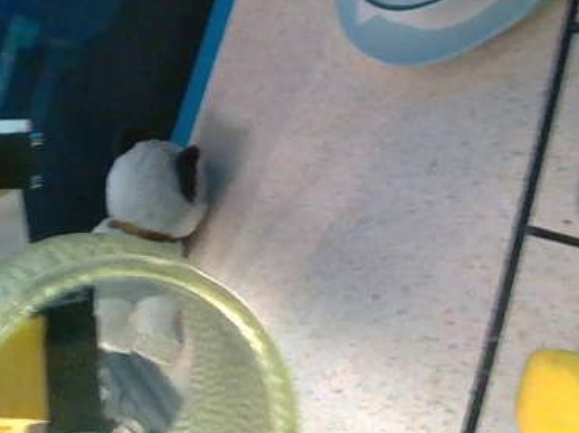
To line the gripper up with the dish rack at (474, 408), it needs to move 10.3 centimeters right.
